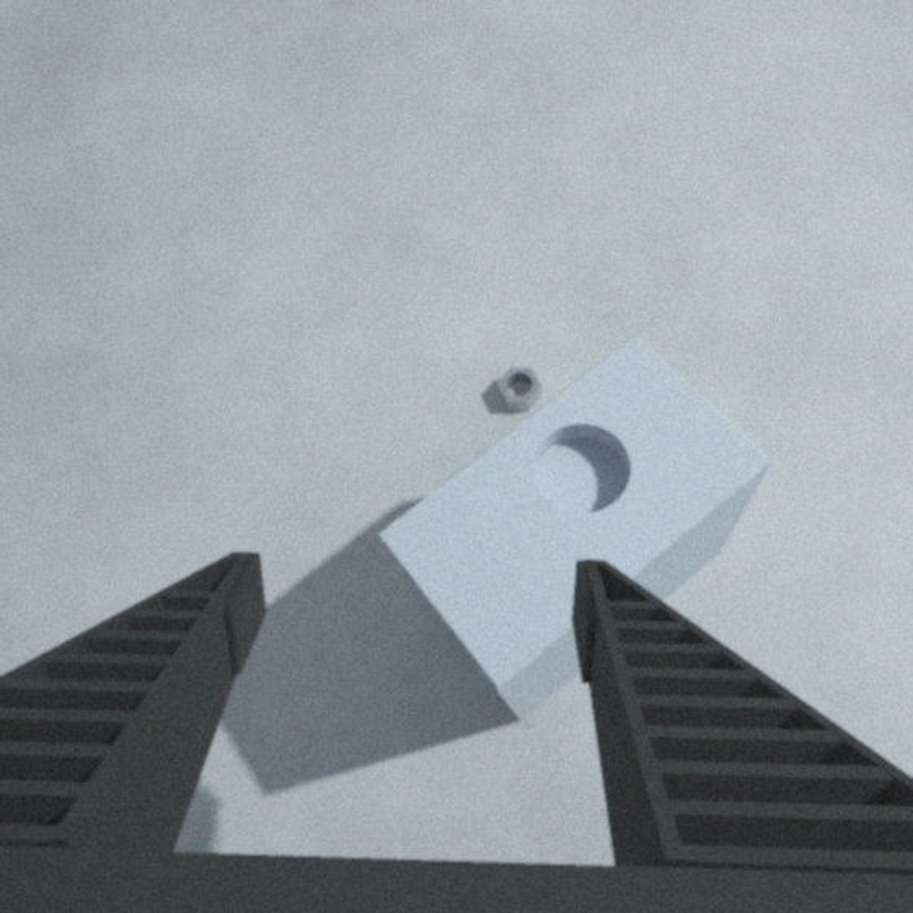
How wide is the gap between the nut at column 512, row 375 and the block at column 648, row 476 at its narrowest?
32 millimetres
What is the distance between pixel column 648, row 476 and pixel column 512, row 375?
101 millimetres
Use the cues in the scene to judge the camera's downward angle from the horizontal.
66°
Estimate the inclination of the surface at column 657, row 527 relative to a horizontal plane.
0°
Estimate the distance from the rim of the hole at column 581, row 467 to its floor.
8 millimetres
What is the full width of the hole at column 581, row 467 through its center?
22 millimetres
